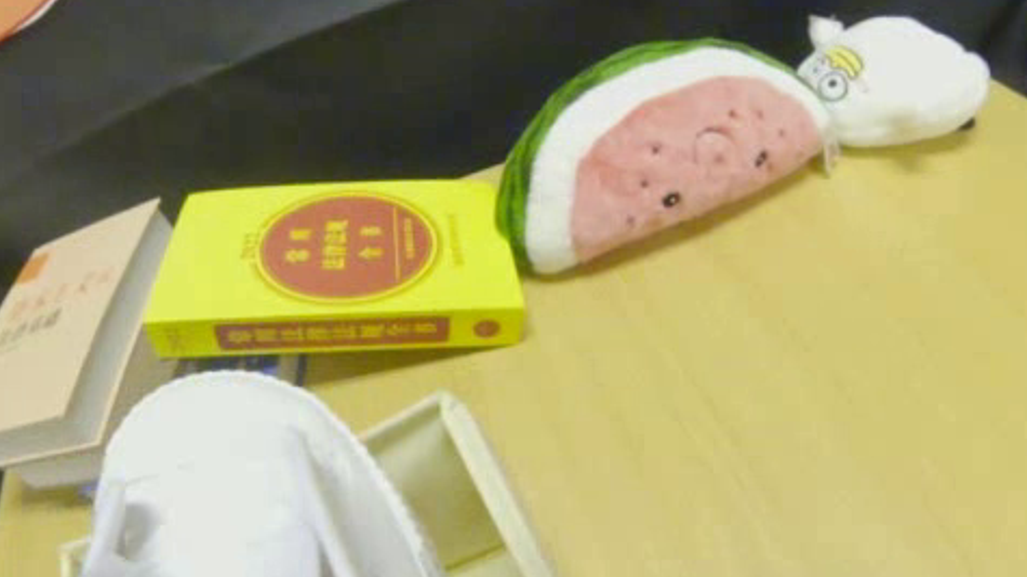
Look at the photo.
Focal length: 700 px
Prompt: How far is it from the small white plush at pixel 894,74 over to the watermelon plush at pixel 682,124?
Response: ~0.241 meters

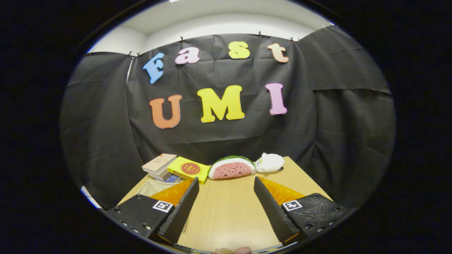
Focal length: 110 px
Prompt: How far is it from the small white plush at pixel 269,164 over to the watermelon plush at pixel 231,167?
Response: ~0.234 meters

